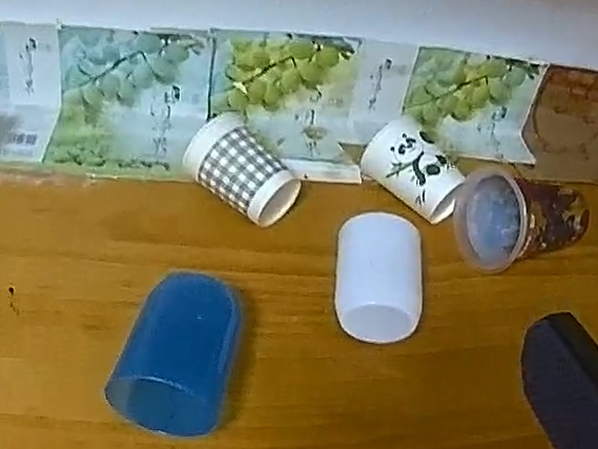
If the picture were mirrored top-to-bottom, would the white cup seen at (377,279) then sit nearer the bottom edge than the blue cup seen at (176,354)?
Yes.
If the blue cup seen at (176,354) stays put and the white cup seen at (377,279) is nudged so they separate, which way is the white cup seen at (377,279) nudged, left or right, as the camera sees it?
Right.
After a 90-degree clockwise rotation of the image, is the white cup seen at (377,279) positioned above or below the blue cup seen at (176,354)?
Below.
